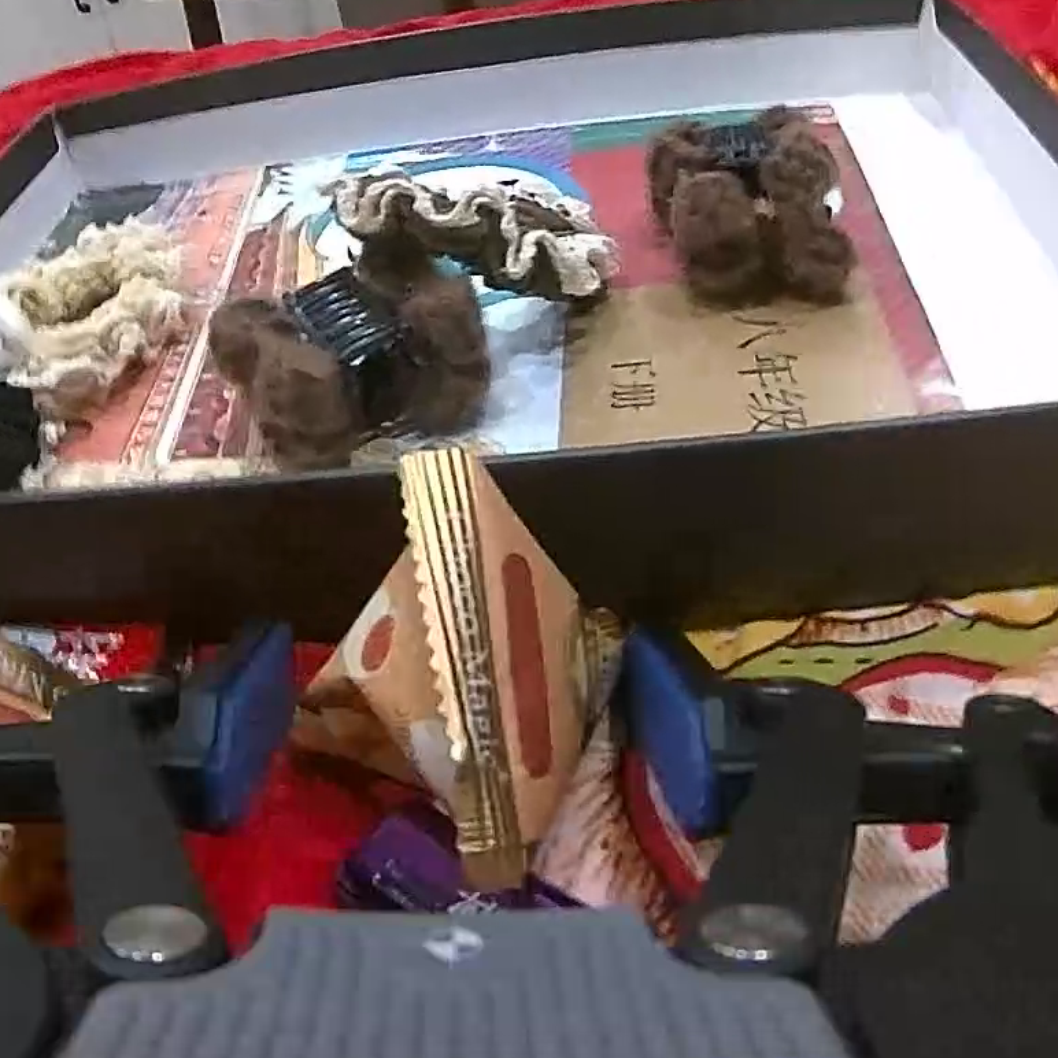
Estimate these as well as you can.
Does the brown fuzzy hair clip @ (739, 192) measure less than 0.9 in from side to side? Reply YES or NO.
NO.
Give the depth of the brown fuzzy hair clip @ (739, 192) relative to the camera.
Estimated at 222 mm.
